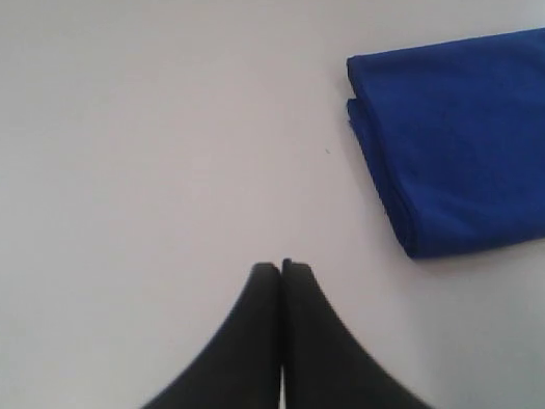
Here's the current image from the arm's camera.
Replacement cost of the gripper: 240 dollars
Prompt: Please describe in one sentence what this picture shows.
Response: The picture shows a folded dark blue cloth resting on a plain white surface, with the dark tips of a gripper visible at the bottom edge.

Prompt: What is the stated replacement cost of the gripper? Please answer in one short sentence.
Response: The stated replacement cost is 240 dollars.

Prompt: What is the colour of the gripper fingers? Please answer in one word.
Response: Black

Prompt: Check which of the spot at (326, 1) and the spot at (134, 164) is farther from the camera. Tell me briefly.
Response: The spot at (326, 1) is more distant.

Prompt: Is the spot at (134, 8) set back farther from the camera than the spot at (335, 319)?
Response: Yep.

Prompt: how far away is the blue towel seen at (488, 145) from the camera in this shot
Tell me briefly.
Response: Estimated at 40.6 centimeters.

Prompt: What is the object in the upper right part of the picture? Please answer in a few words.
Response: A folded cloth

